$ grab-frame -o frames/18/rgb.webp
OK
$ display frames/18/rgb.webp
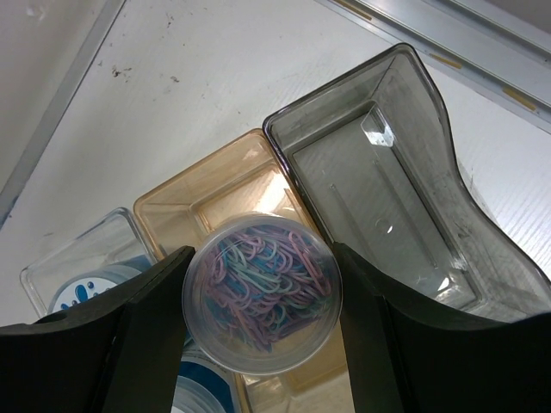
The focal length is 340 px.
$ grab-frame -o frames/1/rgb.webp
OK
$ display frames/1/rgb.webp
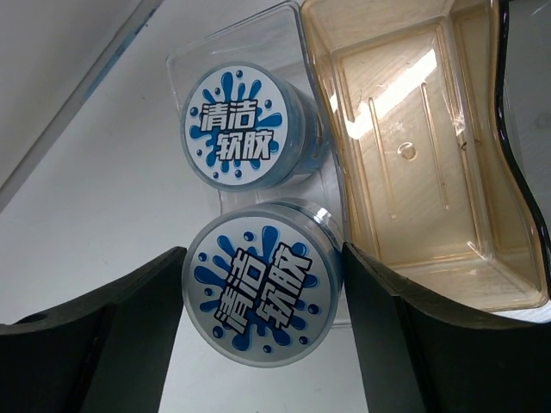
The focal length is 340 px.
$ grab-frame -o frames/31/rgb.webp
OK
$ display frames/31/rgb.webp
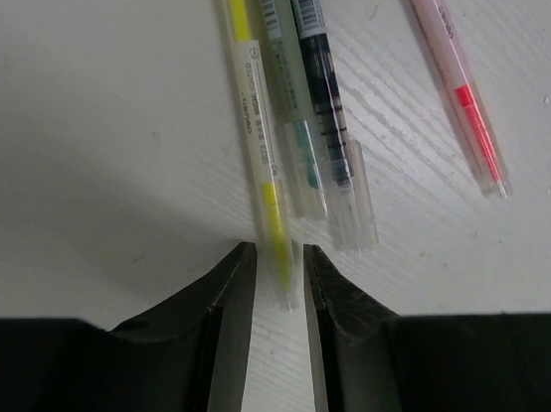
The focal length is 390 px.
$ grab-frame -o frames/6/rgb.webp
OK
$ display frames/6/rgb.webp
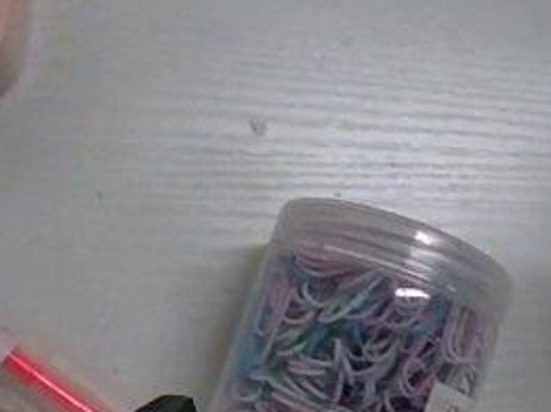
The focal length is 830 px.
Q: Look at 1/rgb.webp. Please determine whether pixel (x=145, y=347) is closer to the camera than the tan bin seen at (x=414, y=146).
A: Yes.
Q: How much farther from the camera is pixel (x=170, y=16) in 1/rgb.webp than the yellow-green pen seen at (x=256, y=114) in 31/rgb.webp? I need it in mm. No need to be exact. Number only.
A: 115
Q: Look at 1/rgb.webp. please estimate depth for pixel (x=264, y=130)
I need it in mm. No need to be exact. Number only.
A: 161
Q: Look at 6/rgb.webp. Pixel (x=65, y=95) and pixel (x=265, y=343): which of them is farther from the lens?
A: pixel (x=65, y=95)
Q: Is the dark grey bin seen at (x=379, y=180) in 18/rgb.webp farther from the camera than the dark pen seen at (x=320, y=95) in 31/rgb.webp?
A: Yes.
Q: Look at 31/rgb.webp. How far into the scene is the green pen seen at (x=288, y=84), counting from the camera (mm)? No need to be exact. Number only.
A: 136
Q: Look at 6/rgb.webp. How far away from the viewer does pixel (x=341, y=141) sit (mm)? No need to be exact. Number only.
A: 231
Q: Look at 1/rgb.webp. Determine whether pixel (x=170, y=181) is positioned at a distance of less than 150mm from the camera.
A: No.
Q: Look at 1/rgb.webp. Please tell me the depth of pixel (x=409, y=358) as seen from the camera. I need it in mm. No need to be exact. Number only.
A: 76
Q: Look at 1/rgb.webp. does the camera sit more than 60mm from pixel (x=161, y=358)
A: Yes.
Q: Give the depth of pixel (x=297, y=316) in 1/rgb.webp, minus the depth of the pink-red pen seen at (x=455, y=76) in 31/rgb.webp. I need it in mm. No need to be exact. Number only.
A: -29
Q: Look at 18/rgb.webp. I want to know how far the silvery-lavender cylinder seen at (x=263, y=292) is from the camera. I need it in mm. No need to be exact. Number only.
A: 121
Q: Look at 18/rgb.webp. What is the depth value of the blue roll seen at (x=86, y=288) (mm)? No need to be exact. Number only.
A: 168
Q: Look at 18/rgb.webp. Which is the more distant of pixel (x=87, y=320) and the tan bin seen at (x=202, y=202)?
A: tan bin seen at (x=202, y=202)
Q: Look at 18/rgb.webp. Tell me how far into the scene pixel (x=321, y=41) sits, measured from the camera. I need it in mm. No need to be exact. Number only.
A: 226
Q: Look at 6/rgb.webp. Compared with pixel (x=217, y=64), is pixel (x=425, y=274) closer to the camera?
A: Yes.
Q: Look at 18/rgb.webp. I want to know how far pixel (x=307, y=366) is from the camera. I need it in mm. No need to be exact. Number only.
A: 230
